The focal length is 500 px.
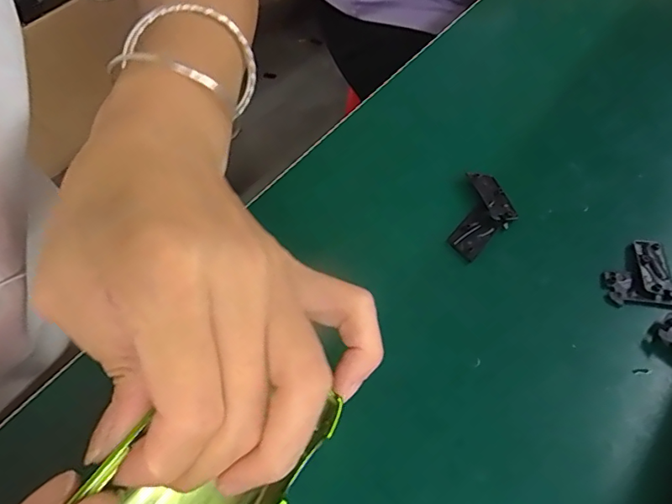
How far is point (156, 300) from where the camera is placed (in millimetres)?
137

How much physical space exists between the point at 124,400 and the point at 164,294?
1.90 inches

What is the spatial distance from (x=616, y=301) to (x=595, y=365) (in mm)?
35

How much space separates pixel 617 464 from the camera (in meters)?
0.19

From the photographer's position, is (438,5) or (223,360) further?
(438,5)

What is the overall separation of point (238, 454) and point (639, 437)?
0.16m

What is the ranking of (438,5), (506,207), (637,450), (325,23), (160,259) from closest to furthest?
1. (160,259)
2. (637,450)
3. (506,207)
4. (438,5)
5. (325,23)

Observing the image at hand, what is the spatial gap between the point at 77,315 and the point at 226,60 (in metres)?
0.15

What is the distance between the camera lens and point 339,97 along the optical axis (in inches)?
52.86

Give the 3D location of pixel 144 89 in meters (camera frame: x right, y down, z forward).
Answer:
(-0.073, -0.063, 0.201)

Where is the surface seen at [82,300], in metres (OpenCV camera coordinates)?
(-0.078, 0.015, 0.164)

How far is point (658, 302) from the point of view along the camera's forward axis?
226 mm

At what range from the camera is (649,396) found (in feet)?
0.68

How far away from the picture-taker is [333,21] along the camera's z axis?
64.5 centimetres

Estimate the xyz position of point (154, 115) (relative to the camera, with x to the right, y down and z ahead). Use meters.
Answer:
(-0.067, -0.051, 0.193)

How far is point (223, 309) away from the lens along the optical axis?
0.15 meters

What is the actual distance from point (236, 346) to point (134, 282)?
0.03 m

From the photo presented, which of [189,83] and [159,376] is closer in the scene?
[159,376]

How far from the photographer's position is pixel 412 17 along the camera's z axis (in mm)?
570

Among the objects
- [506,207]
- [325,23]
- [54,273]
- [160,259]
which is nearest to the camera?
[160,259]

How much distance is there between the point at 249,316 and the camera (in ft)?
0.50

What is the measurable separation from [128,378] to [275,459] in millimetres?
53

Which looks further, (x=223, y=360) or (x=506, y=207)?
(x=506, y=207)
